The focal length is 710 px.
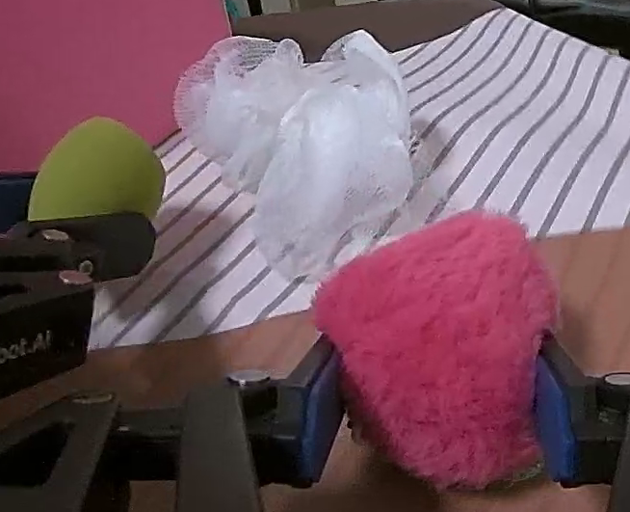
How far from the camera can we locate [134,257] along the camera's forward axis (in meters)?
0.191

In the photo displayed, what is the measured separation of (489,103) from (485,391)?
18.9 cm

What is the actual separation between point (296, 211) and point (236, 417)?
0.462 ft

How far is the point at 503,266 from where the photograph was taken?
13.2 centimetres

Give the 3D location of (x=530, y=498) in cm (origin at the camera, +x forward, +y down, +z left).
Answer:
(15.6, 5.8, -4.8)

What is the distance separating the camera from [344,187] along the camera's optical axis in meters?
0.221

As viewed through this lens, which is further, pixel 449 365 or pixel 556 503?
pixel 556 503

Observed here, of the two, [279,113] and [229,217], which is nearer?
[279,113]

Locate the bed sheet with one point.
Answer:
(616, 124)

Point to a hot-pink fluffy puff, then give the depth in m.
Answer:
(443, 357), 0.127 m

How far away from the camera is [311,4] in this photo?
4.246ft

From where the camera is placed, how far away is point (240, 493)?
0.072 m

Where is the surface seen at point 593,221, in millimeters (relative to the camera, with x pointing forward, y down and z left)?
(220, -10, -90)

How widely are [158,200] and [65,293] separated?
85 millimetres

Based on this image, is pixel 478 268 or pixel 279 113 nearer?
pixel 478 268

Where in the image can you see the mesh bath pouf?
(307, 135)

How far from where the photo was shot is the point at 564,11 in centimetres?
68.6

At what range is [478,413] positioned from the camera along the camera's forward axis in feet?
0.412

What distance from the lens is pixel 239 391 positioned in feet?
0.337

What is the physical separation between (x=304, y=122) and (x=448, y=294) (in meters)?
0.112
